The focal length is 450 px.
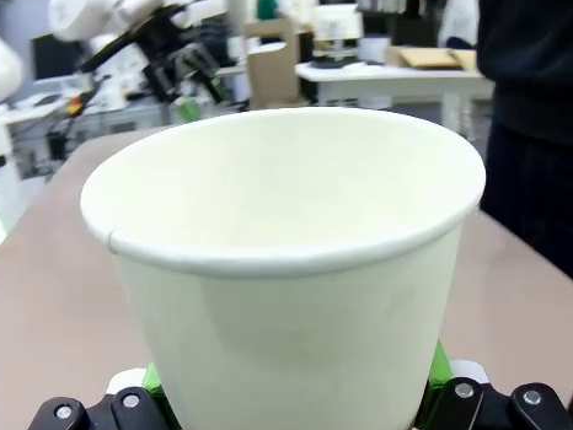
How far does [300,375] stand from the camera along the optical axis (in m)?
0.07

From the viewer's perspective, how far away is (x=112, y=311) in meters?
0.37

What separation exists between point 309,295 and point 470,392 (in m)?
0.06

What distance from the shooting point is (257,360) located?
7.0 centimetres

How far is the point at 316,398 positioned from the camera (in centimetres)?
7.5

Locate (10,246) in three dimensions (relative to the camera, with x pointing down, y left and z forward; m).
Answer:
(0.041, 0.360, 0.510)

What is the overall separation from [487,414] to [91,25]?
2.349ft

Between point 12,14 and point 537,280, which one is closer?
point 537,280

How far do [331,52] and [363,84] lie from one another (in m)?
3.72

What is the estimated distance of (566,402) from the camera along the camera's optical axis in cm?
23.4

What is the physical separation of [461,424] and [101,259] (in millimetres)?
447

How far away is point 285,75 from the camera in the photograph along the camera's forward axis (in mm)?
754

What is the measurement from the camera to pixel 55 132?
6.874ft

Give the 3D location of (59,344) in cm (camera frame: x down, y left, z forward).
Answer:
(10.8, 18.8, 32.9)

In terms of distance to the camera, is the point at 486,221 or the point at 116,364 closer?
the point at 116,364

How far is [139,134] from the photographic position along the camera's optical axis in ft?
3.30

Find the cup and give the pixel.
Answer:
(285, 280)

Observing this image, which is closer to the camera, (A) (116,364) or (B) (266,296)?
(B) (266,296)
